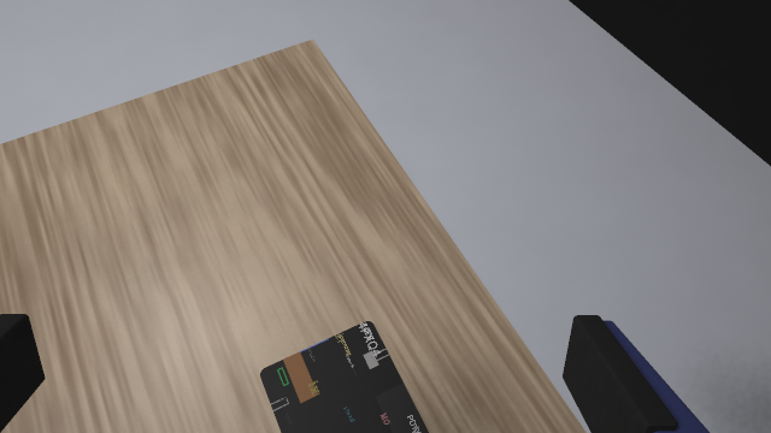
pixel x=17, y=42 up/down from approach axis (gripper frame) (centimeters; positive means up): 3.5
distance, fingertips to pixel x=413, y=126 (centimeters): 21.9
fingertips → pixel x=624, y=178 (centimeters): 24.1
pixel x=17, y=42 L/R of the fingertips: left
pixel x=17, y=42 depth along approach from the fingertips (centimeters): 27.4
